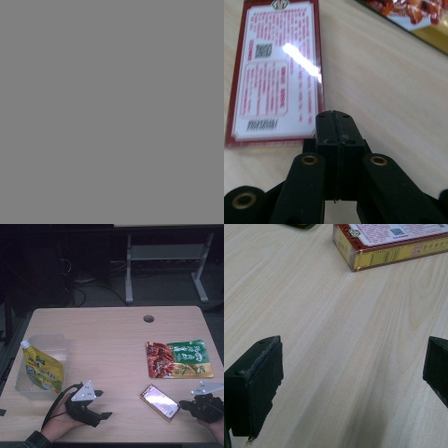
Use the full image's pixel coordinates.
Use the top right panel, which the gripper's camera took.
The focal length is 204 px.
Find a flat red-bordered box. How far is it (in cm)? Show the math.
Position in the image: (274, 70)
Endpoints: (233, 73), (321, 73)
Span in pixels = 321 − 233 = 88 px
Real span ≈ 5.8 cm
Distance = focal length × real span / span in pixels = 204 × 5.8 / 88 = 13.4 cm
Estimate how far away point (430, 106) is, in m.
0.138
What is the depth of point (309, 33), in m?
0.140
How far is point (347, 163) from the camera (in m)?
0.073
